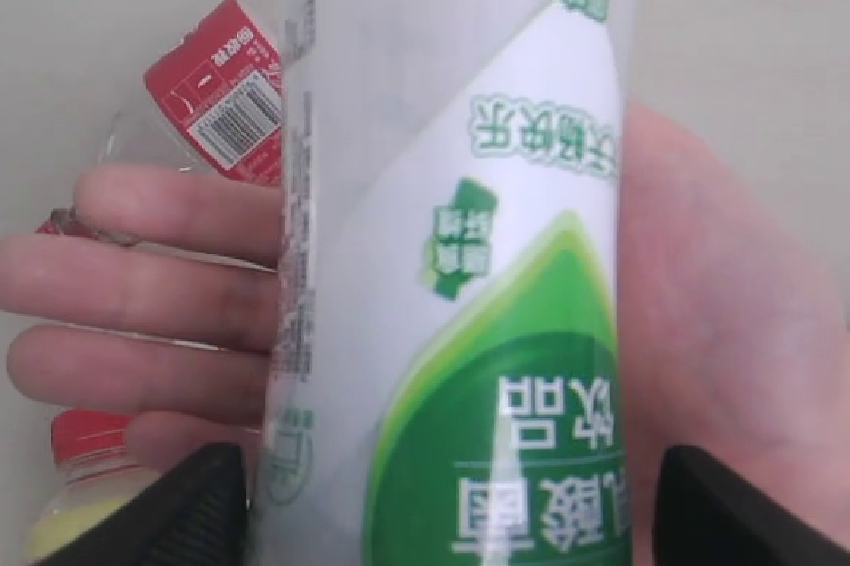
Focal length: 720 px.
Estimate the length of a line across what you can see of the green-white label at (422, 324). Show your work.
Real size ~ 4.9 cm
Opposite edges: (282, 324), (617, 325)
Size in the image = sqrt((617 - 282)**2 + (325 - 324)**2) = 335 px
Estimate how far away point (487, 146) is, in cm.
9.3
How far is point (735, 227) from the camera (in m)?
0.138
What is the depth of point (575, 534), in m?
0.093
